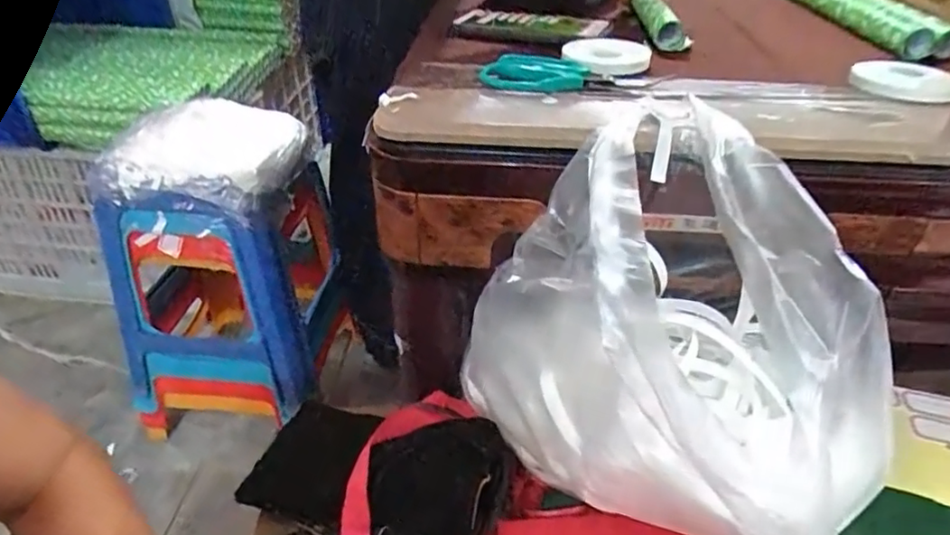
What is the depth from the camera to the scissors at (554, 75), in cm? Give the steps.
Edges: (478, 70), (615, 83)
Real span across the line of sight ≈ 11.8 cm
Span in pixels = √((615 − 478)² + (83 − 70)²) = 138 px
Focal length ≈ 600 px
Depth = focal length × real span ÷ span in pixels = 600 × 11.8 ÷ 138 = 51.3 cm
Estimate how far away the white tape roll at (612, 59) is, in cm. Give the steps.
Edges: (560, 52), (651, 60)
Real span across the line of sight ≈ 8.2 cm
Span in pixels = √((651 − 560)² + (60 − 52)²) = 91 px
Depth = focal length × real span ÷ span in pixels = 600 × 8.2 ÷ 91 = 54.1 cm
